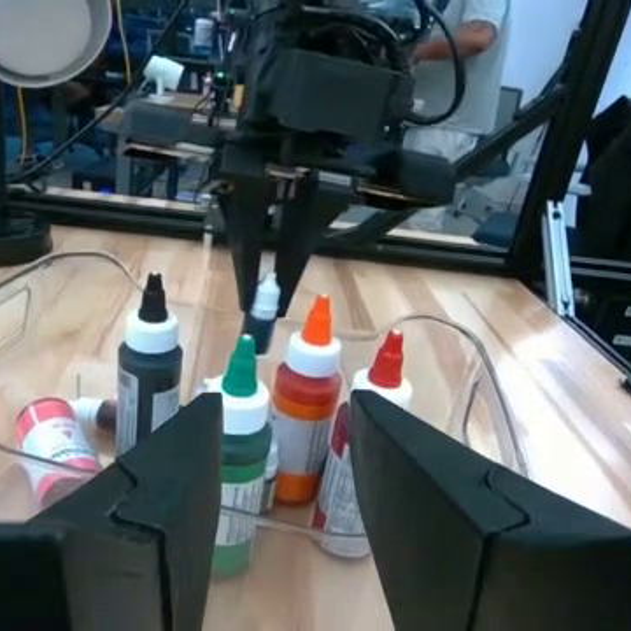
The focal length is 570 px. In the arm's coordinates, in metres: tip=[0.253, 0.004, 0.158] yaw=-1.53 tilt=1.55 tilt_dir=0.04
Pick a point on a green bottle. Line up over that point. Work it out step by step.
Green bottle: at (248, 432)
Spot straight below the gripper: below the image
Offset right in the image ≈ 0.001 m
Offset up in the image ≈ 0.117 m
Image right, in the arm's axes = (cos(yaw), sin(yaw)) = (cos(-1.53), sin(-1.53)) = (0.041, -0.999)
Image up, in the arm's axes = (-sin(yaw), cos(yaw)) = (0.999, 0.041)
Move = offset right × image right + offset up × image up = 0.001 × (0.041, -0.999) + 0.117 × (0.999, 0.041) = (0.117, 0.004) m
Goal = tip + move = (0.253, 0.004) + (0.117, 0.004) = (0.370, 0.008) m
Distance to move = √(0.117² + 0.004²) = 0.117 m
Lined up to begin with (within 0.02 m)? 0.117 ≥ 0.02, so no
